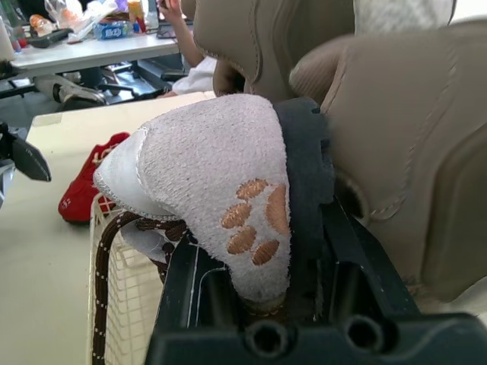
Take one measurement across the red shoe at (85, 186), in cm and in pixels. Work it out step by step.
True size ≈ 12.7 cm
Endpoints: (69, 222), (106, 143)
Apparent size = √((106 - 69)² + (222 - 143)²) = 87 px
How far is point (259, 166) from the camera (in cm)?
6.2
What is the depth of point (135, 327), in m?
0.31
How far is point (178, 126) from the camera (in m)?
0.07
